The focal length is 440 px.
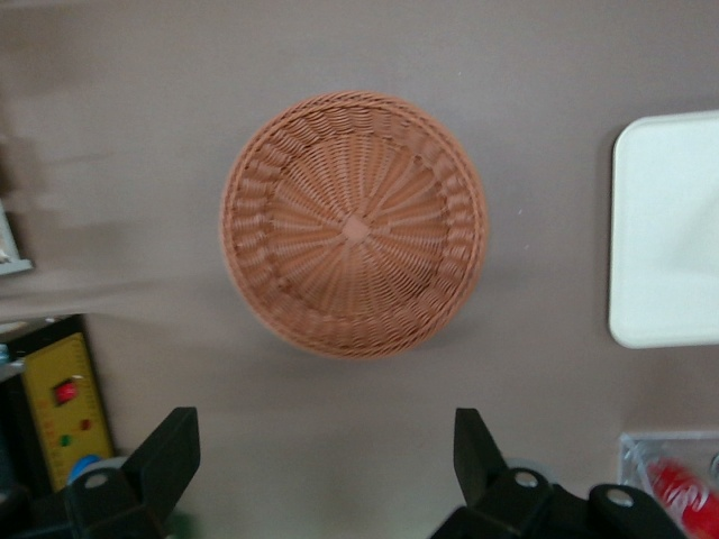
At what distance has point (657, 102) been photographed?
481 mm

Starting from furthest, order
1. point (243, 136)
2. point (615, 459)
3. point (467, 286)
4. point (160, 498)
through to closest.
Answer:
1. point (615, 459)
2. point (243, 136)
3. point (467, 286)
4. point (160, 498)

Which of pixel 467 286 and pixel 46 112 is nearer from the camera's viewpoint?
pixel 467 286

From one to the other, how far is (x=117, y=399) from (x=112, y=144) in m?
0.341

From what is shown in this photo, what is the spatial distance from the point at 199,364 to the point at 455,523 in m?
0.556

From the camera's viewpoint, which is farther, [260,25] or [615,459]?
[615,459]

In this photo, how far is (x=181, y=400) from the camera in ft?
1.949

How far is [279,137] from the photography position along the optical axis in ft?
1.553

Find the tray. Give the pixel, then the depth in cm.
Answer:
[669,225], 50.3 cm

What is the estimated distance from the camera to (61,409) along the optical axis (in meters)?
0.524

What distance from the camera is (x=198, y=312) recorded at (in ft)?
1.861

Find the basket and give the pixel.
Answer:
(354, 225)

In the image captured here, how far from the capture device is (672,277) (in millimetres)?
515

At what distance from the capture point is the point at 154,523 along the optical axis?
86 mm

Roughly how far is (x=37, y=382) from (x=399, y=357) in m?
0.424

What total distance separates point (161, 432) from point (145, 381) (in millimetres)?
530

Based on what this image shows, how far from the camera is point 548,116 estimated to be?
1.612ft

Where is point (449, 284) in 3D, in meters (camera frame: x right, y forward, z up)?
(0.100, 0.498, -0.011)

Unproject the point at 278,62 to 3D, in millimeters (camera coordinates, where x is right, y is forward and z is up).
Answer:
(-97, 499, 246)
